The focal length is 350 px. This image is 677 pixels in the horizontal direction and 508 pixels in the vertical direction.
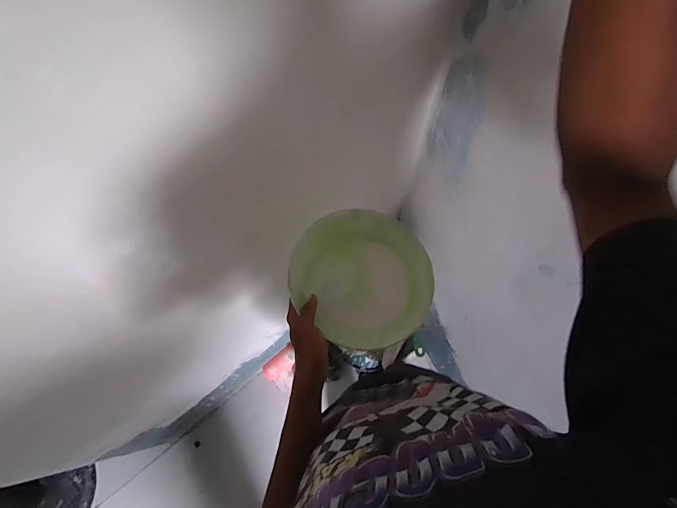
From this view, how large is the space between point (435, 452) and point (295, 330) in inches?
10.63

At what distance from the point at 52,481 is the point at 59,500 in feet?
0.260

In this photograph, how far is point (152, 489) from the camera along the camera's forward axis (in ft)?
4.590

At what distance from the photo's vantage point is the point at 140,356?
105.5 cm

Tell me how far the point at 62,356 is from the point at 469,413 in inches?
40.61

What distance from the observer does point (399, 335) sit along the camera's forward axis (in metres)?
0.505

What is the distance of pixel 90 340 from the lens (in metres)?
0.945

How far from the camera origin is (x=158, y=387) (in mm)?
1099

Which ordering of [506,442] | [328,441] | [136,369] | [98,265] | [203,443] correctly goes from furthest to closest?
[203,443], [136,369], [98,265], [328,441], [506,442]

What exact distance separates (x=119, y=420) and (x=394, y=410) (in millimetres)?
1019

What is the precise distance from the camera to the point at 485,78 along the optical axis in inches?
19.94

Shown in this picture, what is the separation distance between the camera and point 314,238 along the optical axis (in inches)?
21.81

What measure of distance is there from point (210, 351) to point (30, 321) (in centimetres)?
48.1

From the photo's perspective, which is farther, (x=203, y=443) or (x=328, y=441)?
(x=203, y=443)

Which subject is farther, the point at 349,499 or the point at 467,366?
the point at 467,366

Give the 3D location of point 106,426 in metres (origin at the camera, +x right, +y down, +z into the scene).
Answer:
(-0.669, 0.500, 1.006)

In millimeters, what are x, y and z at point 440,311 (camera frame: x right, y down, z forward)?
(321, 182, 1093)

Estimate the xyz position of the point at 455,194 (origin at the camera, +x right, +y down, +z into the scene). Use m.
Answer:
(0.241, -0.123, 0.718)

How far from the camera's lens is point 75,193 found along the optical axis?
88.6 cm

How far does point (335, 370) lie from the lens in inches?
57.63

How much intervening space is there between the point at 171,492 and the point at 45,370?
0.842 m

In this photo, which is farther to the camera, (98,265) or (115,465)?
(115,465)

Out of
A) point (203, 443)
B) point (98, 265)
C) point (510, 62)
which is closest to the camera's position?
point (510, 62)
